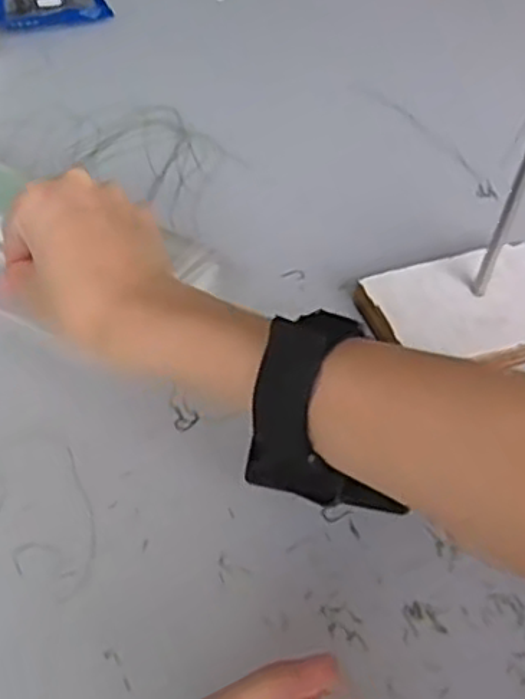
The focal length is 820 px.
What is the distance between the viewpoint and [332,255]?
49.4cm

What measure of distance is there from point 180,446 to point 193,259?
0.362 ft

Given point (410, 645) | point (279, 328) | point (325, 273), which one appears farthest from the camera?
point (325, 273)

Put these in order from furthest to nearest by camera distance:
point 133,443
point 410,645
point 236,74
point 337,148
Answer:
point 236,74
point 337,148
point 133,443
point 410,645

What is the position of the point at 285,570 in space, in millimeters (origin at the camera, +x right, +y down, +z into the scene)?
(9, 95, 367)

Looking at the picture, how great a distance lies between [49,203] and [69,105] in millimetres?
265

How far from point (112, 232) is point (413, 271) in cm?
18.5

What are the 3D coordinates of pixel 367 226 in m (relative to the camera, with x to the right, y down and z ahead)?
(0.063, -0.076, 0.503)

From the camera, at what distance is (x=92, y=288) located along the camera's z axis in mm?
340

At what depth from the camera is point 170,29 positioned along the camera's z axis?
64.4cm

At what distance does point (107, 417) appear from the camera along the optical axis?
0.410 metres

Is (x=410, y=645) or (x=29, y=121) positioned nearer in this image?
(x=410, y=645)

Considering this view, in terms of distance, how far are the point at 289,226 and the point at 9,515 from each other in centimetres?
24.6

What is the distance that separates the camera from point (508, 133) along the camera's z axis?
32.20 inches

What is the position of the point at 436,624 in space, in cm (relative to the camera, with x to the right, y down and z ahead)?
(7.0, 11.2, 35.8)

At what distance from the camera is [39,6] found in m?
0.665

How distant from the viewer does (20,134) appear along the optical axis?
0.557 m

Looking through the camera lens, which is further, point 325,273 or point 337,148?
point 337,148

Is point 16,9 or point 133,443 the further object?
point 16,9

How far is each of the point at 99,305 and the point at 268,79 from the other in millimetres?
327

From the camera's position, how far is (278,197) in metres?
0.525

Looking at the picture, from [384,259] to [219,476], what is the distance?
16.9 centimetres

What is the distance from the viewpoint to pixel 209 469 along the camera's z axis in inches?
15.67
